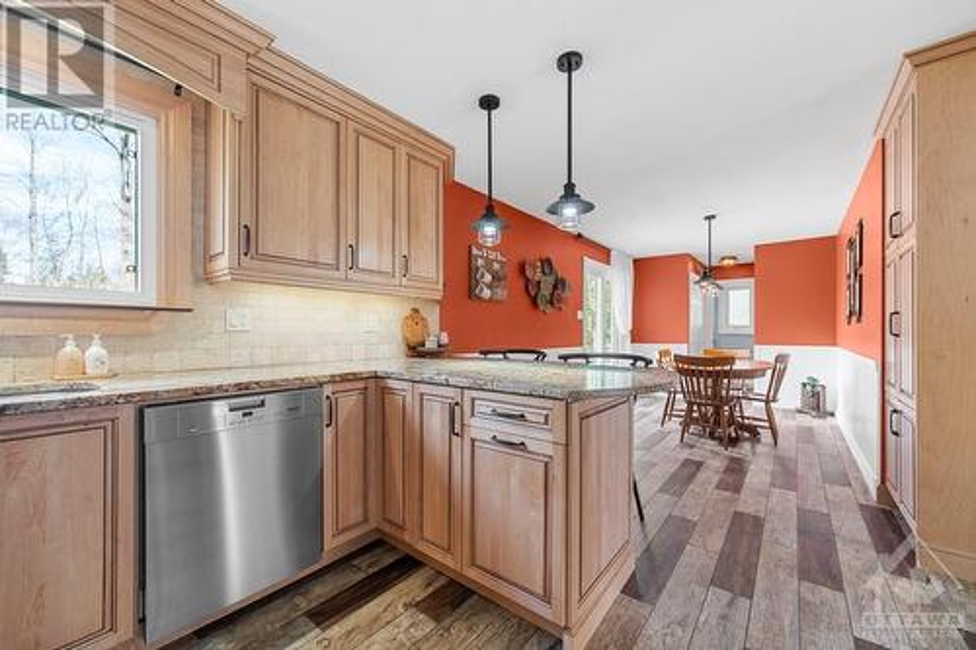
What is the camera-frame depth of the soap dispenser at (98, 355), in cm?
164.1
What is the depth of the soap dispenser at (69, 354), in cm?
159.9
